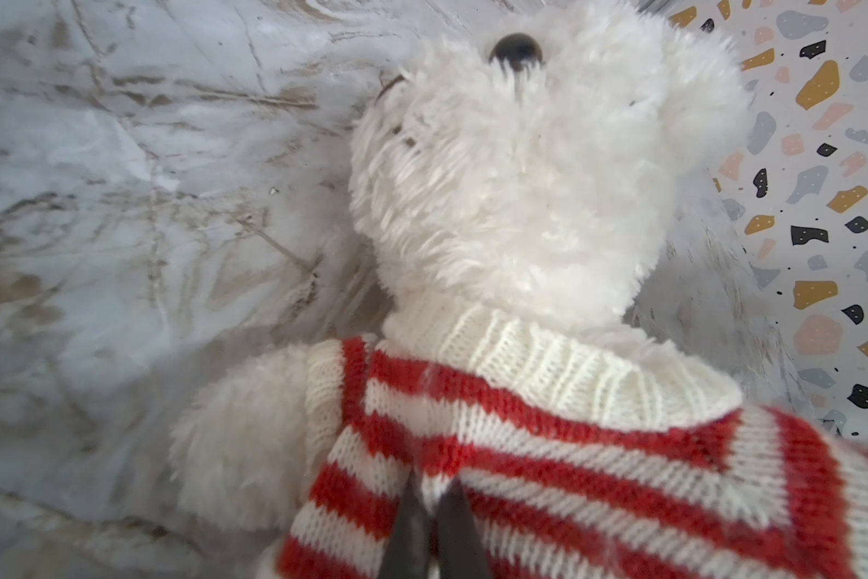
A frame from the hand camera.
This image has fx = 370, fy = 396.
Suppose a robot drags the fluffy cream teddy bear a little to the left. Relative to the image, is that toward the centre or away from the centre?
toward the centre
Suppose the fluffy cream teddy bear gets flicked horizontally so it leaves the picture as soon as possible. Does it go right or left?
right
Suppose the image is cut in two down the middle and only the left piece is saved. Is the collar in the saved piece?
no
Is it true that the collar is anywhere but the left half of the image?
yes
